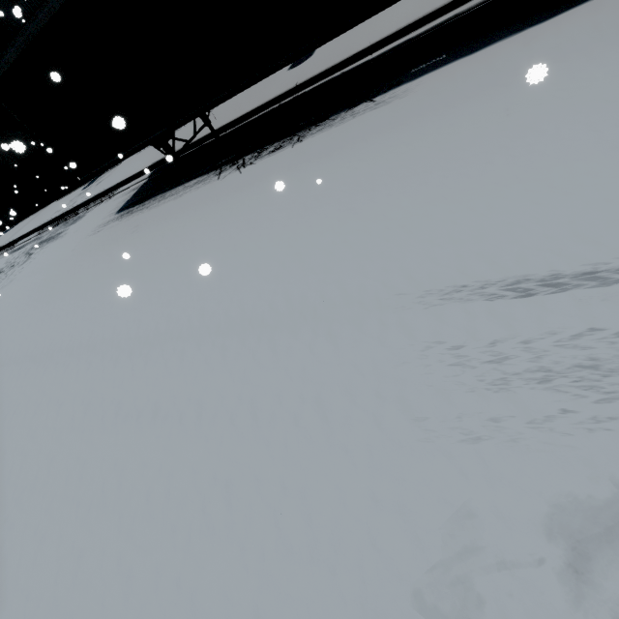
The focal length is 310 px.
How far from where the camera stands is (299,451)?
223cm

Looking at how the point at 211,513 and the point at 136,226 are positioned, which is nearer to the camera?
the point at 211,513

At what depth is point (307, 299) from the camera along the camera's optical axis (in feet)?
10.6

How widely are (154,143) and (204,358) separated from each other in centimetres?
745

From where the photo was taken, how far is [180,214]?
23.3ft

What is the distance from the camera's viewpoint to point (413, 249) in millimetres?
2980

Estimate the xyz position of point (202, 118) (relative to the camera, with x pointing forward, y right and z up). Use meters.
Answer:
(9.59, -3.31, 5.92)

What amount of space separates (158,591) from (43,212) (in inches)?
971

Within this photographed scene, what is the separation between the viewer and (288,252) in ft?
12.9

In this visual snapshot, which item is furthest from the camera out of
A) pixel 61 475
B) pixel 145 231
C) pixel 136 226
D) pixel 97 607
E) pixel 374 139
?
pixel 136 226

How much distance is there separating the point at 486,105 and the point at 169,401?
5.23 m

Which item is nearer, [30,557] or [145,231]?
[30,557]

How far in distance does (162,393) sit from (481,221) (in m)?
3.60

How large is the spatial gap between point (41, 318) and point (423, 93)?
8.93 m

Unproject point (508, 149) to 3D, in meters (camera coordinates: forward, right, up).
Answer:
(3.26, 2.09, 1.69)

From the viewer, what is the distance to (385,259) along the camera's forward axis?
121 inches

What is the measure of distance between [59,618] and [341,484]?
2.34 m

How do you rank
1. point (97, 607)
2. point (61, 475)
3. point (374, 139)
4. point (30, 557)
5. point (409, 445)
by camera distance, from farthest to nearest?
point (374, 139), point (61, 475), point (30, 557), point (97, 607), point (409, 445)

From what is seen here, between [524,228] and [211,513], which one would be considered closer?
[211,513]

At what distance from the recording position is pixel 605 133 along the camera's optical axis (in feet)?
9.14

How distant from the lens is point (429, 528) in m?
1.63

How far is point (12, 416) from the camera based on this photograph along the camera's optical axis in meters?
4.58

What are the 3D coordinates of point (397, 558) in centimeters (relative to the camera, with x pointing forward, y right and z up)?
(161, 46, -130)
